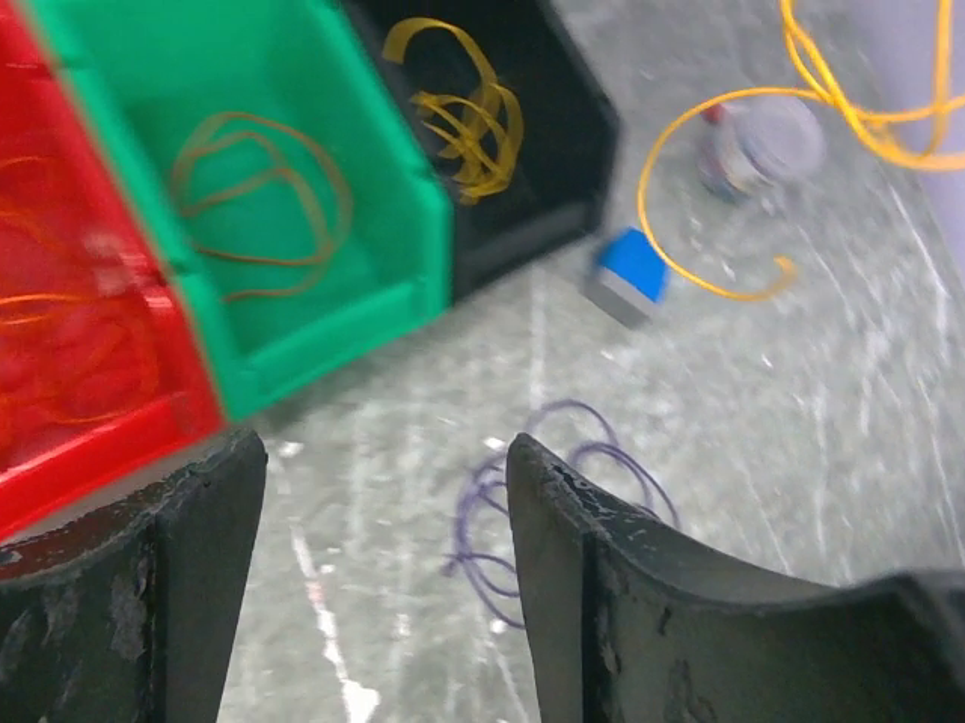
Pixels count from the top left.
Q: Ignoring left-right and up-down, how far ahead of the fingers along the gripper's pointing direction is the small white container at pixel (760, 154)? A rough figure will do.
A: 29 centimetres
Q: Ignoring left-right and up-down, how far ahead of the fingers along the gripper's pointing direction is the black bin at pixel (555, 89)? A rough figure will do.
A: 26 centimetres
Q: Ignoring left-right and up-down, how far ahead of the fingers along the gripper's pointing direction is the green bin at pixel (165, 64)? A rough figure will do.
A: 22 centimetres
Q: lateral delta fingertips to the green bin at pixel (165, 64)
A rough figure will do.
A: Left 11 centimetres
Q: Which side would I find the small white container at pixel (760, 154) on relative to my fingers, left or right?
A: Right
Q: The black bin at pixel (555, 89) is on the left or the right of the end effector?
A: Right
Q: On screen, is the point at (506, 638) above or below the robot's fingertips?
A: Below
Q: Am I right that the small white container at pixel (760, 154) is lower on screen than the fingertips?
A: No
